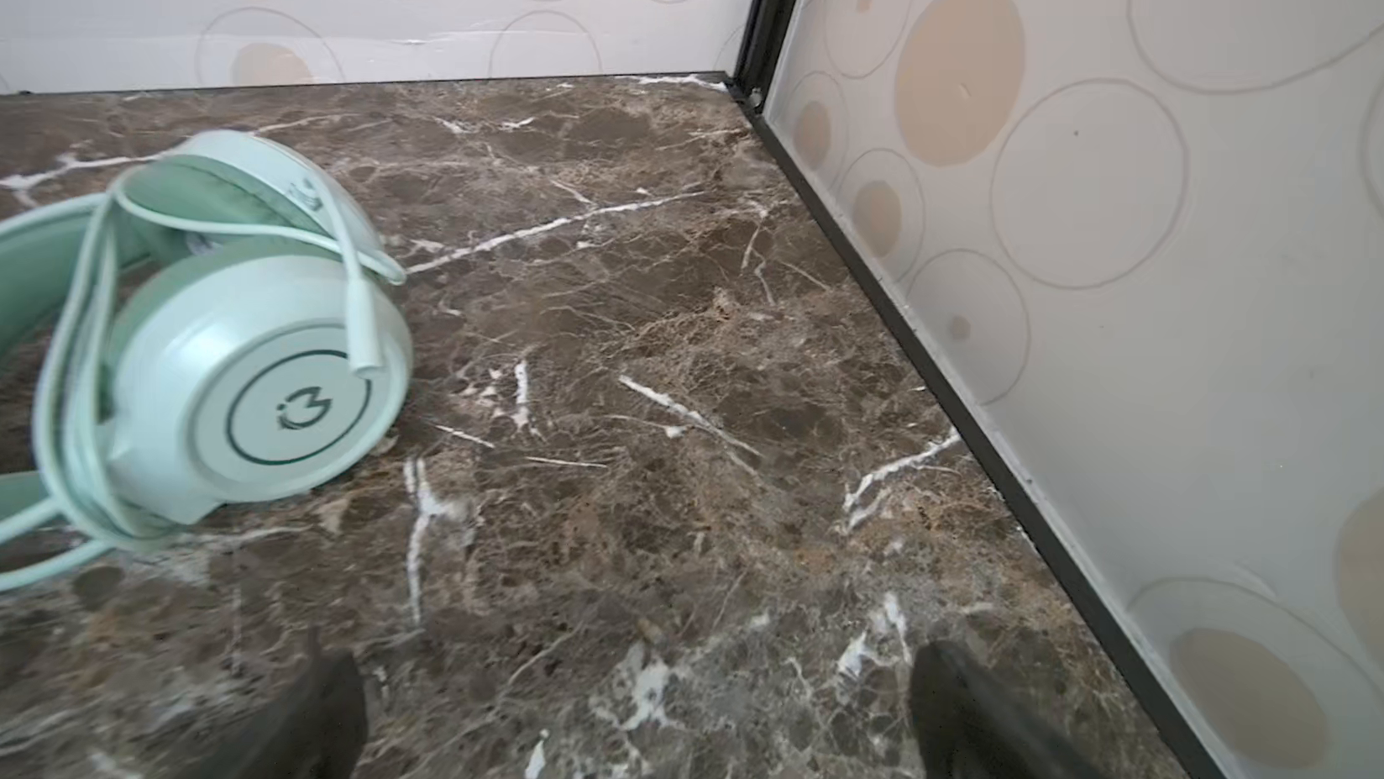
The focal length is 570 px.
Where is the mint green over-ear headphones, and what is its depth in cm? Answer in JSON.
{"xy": [209, 395], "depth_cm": 19.0}
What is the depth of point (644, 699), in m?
0.221
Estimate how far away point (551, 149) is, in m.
0.426
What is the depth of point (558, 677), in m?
0.222
